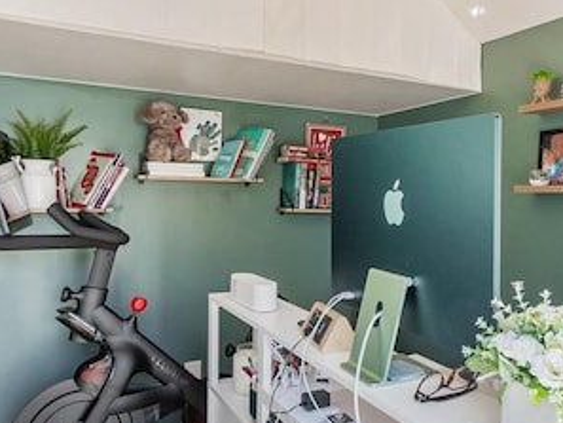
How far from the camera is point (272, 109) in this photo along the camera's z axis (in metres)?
3.31

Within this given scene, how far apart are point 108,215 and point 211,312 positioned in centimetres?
122

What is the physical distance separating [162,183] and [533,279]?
6.81 ft

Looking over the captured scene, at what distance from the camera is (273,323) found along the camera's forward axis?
5.23ft

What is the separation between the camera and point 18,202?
8.31 ft

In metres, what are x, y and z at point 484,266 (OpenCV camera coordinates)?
(0.37, 0.10, 0.88)

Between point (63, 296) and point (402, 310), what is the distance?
6.81 ft

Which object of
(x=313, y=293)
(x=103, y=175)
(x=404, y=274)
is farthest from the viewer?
(x=313, y=293)

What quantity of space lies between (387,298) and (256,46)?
151 cm

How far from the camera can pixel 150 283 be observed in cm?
307

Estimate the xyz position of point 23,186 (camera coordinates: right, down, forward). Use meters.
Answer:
(-1.07, -0.10, 2.54)

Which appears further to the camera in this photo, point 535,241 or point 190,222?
point 190,222

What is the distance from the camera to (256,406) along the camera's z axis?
158cm

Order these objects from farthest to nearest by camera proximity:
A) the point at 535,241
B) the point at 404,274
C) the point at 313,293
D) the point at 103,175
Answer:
1. the point at 313,293
2. the point at 103,175
3. the point at 535,241
4. the point at 404,274

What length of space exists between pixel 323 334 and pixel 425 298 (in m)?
0.39

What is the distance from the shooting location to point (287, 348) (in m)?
1.42

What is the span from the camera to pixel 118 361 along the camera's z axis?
2.50 meters

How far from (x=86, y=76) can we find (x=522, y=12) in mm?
2172

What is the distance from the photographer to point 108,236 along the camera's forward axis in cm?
237

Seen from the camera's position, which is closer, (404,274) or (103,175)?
(404,274)

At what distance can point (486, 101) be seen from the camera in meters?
2.67

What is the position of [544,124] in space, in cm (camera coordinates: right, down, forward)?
(127, -42, 229)

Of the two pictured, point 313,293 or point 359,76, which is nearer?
point 359,76
